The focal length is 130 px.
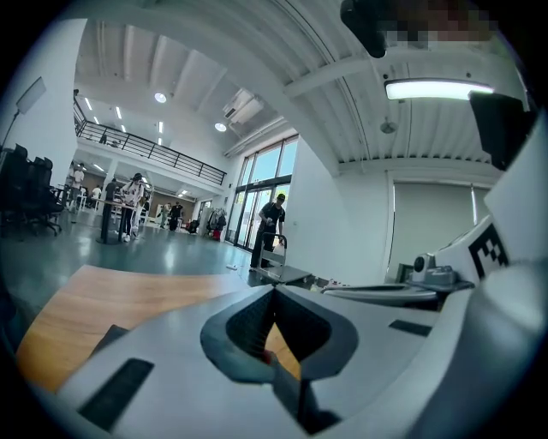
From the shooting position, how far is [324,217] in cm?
268.9

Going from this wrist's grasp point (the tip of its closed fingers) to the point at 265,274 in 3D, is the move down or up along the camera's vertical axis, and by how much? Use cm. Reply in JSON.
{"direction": "down", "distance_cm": 78.9}

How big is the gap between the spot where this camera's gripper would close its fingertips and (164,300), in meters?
0.655

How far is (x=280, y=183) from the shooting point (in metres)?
4.231

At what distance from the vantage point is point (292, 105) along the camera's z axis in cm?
129.3

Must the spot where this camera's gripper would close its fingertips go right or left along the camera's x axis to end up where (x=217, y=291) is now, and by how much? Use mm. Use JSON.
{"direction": "left", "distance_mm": 333}

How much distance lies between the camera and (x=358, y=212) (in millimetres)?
2240

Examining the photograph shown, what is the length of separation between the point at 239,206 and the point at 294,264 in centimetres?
380.1

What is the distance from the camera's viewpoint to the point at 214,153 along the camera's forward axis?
232.95 inches

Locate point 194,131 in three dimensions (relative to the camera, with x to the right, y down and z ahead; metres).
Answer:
(-3.748, -4.352, 4.879)

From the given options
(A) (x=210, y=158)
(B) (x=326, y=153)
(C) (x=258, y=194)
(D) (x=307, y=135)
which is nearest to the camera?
(D) (x=307, y=135)

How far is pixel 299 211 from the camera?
315.3 cm

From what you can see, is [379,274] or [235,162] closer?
[379,274]

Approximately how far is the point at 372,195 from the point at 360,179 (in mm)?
430

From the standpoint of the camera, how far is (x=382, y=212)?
76.52 inches

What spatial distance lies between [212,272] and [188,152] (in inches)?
233.41

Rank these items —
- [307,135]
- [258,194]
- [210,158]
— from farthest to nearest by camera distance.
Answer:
[210,158]
[258,194]
[307,135]

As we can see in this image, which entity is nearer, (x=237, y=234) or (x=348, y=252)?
(x=348, y=252)

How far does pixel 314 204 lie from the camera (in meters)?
2.912

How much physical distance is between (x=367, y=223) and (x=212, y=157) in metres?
7.063

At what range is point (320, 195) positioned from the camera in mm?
2847

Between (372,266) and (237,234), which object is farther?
(237,234)

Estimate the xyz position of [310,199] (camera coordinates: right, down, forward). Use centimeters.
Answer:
(90.1, -55.0, 300.9)

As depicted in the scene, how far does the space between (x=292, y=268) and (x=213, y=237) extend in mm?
4462

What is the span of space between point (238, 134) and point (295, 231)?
5.308 m

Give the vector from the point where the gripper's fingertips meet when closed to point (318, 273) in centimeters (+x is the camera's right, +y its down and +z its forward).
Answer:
(93.1, 102.6, 238.9)

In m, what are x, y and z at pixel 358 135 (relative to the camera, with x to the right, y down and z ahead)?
(1.396, -1.413, 1.649)
